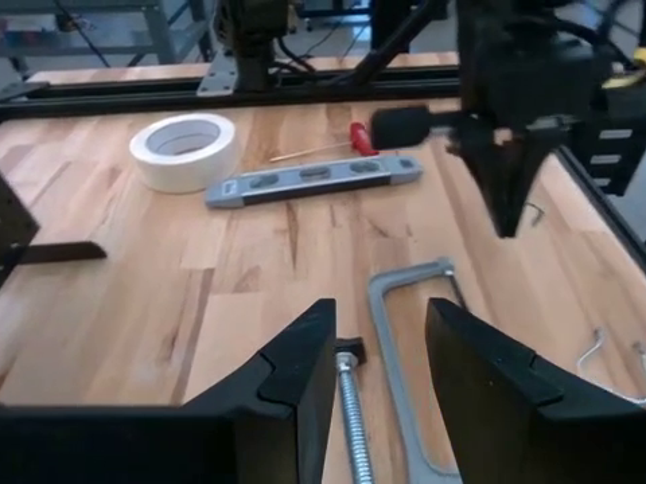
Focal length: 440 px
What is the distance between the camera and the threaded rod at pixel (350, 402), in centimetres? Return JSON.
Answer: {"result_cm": 26.6}
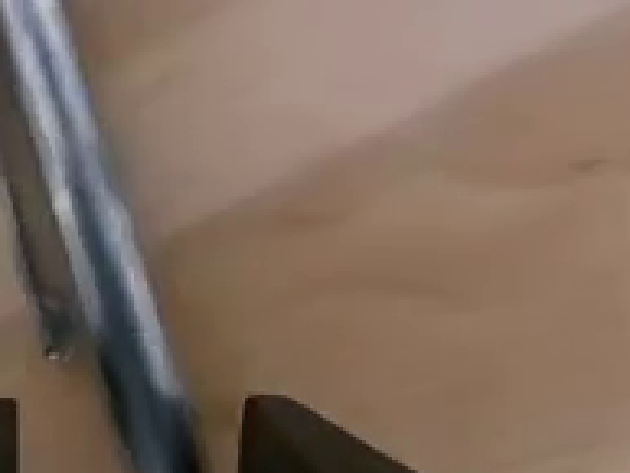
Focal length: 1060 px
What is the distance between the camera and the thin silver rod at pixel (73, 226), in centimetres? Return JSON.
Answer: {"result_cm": 10.4}
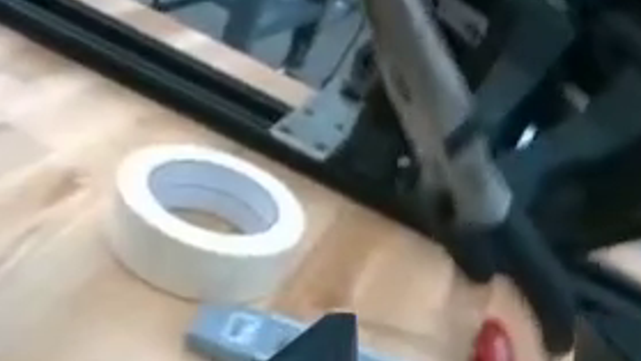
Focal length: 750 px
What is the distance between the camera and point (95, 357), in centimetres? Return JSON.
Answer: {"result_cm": 36.8}
